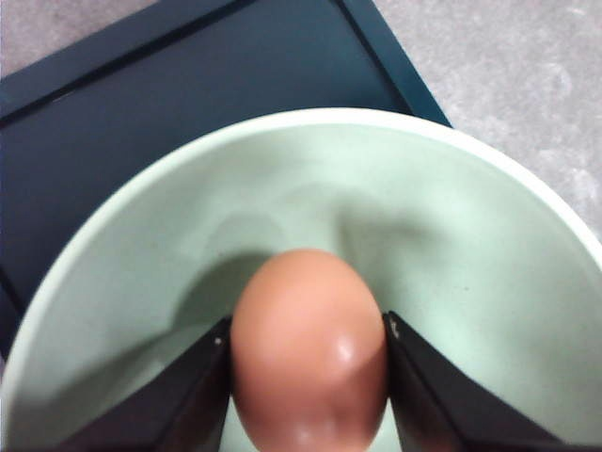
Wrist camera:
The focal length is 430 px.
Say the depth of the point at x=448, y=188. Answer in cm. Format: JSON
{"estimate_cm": 10.5}
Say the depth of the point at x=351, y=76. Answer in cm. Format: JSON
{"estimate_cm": 15.4}
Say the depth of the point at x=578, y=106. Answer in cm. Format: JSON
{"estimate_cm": 16.6}
